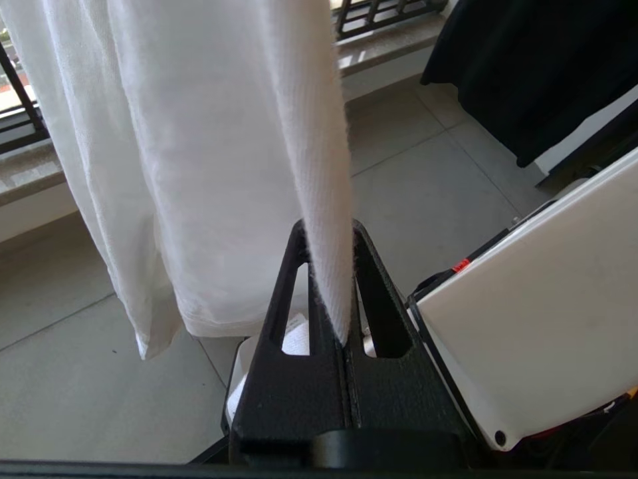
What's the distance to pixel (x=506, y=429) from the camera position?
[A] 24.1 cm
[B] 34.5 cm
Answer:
B
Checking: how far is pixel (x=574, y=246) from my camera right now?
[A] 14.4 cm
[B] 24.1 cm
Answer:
B
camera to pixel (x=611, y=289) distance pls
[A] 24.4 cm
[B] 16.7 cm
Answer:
A
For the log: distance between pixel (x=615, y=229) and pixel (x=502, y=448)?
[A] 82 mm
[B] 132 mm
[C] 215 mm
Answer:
C
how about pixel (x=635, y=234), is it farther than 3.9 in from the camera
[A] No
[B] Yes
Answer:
B
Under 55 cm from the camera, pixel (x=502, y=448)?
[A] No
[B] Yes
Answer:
B
